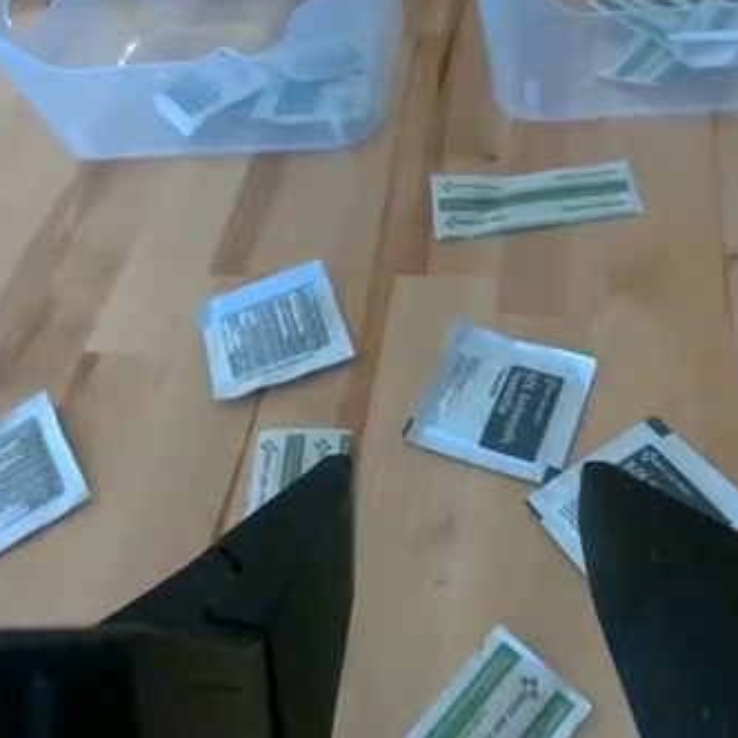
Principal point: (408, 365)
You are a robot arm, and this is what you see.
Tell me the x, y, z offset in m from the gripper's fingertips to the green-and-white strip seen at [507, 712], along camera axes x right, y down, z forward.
(0.018, 0.080, 0.094)
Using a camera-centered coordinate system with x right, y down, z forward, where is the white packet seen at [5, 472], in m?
(-0.155, 0.042, 0.275)
